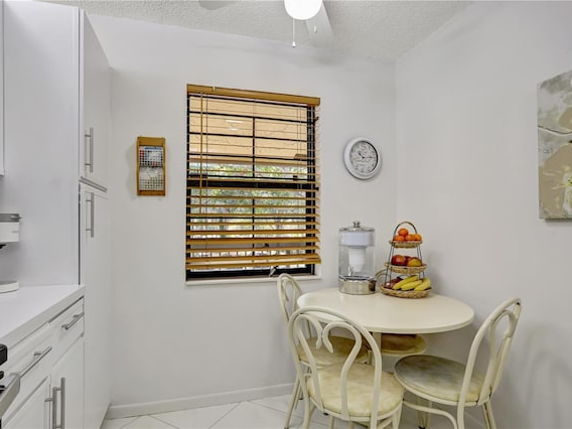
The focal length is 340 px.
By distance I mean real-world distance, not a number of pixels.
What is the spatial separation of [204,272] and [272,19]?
5.85 ft

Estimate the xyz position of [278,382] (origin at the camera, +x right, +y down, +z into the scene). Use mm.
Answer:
(-57, 1221, 2468)

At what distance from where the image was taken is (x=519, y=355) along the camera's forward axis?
1.81m

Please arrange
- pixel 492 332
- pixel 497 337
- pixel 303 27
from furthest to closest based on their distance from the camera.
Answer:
pixel 303 27
pixel 497 337
pixel 492 332

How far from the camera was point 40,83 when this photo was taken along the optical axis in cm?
155

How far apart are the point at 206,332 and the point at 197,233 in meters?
0.69

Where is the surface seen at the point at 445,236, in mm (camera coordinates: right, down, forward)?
(1077, 146, 2323)

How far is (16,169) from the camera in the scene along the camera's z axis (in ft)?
5.04

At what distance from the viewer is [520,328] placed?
180cm

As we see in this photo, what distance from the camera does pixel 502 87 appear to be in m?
1.93

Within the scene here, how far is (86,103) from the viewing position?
5.36ft

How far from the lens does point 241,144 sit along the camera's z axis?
8.14 feet

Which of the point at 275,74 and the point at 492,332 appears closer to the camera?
the point at 492,332

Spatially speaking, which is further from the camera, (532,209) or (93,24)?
(93,24)

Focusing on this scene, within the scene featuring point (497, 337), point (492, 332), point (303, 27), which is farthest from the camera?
point (303, 27)

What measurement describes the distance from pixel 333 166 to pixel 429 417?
1.75m

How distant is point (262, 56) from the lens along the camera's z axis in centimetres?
247

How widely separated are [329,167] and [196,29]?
53.4 inches

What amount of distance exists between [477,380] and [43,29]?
2.68 metres

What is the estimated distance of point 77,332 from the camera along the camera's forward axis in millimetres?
1486

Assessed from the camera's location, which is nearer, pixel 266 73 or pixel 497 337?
pixel 497 337

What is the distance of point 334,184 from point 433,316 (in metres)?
1.25

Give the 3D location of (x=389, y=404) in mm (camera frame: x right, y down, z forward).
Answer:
(450, 830, 1495)
